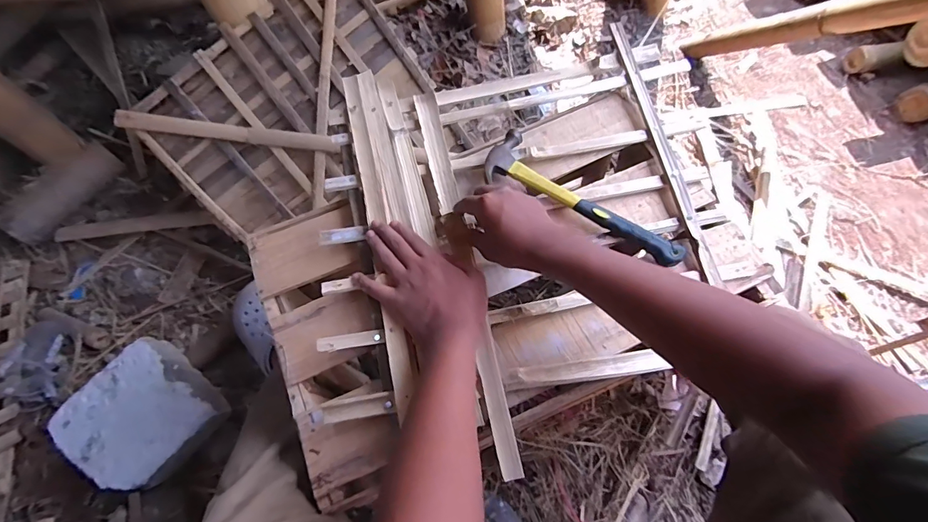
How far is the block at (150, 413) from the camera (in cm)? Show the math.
Edge pixels: (80, 470), (190, 362)
True size ≈ 26.4 cm
Apparent size = √((190 - 80)² + (470 - 362)²) = 154 px
Focal length ≈ 440 px
Distance from the camera = focal length × true size / apparent size = 440 × 26.4 / 154 = 75.4 cm
